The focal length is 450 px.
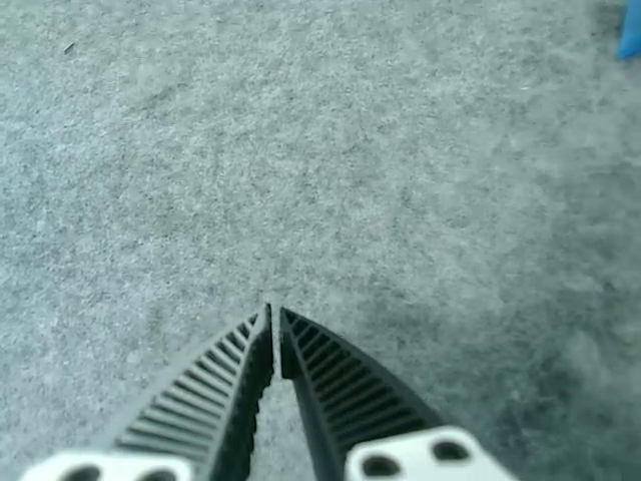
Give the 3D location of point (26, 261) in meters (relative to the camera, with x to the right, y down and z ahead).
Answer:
(-0.148, 0.010, 0.230)

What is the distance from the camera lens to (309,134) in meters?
0.216

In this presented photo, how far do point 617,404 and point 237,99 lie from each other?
0.208 metres

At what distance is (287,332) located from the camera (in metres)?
0.116

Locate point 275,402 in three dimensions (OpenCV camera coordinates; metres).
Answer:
(-0.016, 0.060, 0.168)

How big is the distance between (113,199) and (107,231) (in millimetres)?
18

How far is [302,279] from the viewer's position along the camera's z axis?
0.615ft

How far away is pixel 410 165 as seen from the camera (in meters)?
0.196

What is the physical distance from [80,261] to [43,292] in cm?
2.2

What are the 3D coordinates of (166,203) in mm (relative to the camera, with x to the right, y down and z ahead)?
(-74, -18, 220)

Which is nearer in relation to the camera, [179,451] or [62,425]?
[179,451]

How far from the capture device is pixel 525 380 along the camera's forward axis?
150mm

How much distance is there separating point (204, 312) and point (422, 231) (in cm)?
9.7

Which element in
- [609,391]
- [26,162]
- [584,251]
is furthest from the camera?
[26,162]

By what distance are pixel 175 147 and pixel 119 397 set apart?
12.2 cm

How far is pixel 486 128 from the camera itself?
19.5cm

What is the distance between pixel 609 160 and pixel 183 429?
0.179 meters

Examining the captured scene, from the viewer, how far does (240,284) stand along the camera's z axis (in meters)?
0.194

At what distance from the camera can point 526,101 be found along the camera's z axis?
0.644ft

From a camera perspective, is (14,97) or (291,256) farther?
(14,97)

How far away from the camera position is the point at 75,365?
197 mm

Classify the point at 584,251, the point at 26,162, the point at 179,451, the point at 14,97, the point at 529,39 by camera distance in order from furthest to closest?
1. the point at 14,97
2. the point at 26,162
3. the point at 529,39
4. the point at 584,251
5. the point at 179,451

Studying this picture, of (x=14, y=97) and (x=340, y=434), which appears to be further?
(x=14, y=97)
